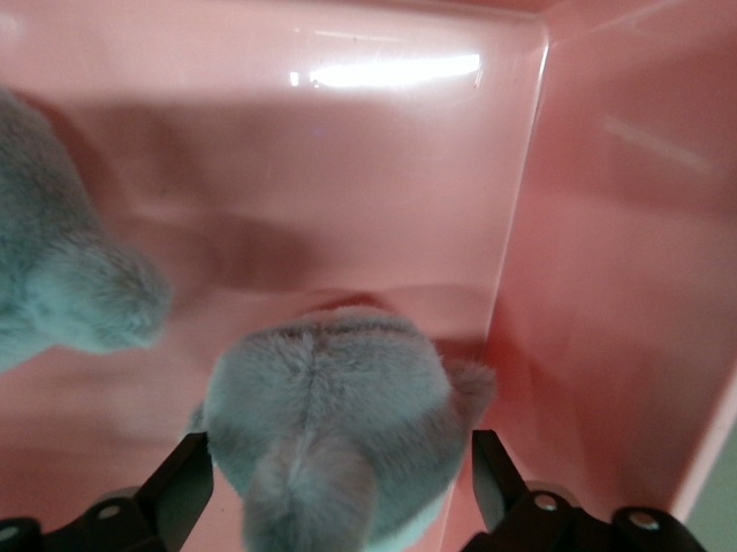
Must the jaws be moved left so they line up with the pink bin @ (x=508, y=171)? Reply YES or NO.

NO

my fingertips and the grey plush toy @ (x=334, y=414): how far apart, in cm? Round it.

About 5 centimeters

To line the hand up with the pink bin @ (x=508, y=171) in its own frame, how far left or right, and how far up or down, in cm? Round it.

Right 6 centimeters, then up 10 centimeters

